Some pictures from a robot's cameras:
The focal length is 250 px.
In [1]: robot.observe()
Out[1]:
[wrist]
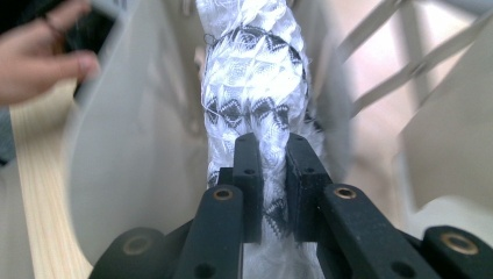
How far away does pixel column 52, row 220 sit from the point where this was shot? about 9.3 inches
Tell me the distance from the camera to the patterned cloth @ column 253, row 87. about 3.9 inches
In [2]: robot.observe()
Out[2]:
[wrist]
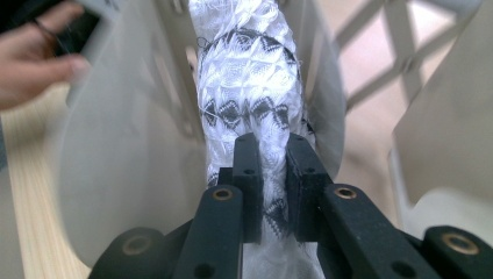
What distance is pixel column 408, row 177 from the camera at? about 8.7 inches
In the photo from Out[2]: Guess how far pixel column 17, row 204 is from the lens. about 9.7 inches
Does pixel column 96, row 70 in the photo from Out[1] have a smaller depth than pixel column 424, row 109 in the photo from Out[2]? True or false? false
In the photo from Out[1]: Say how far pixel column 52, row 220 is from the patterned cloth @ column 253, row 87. about 9.8 inches
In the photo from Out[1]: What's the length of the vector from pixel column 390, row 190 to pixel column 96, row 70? about 11.4 inches
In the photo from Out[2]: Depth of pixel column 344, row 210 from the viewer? about 2.4 inches
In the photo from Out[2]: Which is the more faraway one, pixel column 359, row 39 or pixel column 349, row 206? pixel column 359, row 39
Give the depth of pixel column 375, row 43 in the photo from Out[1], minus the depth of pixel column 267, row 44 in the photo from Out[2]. 9.5 inches
